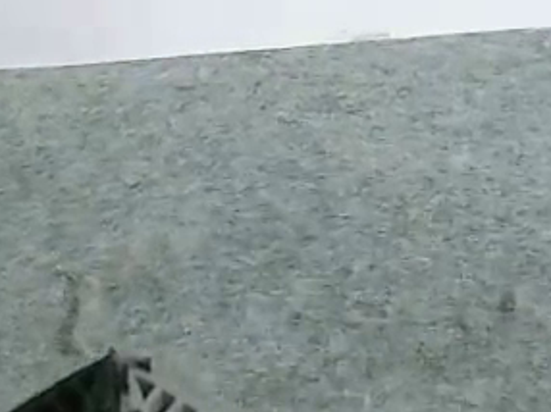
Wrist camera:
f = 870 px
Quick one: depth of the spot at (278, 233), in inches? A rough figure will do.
13 in
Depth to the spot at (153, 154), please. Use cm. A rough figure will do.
38 cm
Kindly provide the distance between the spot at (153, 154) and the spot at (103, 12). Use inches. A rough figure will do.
4 in
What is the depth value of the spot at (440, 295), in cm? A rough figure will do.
30 cm
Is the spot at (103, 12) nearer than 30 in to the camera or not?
Yes
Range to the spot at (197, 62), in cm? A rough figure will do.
45 cm
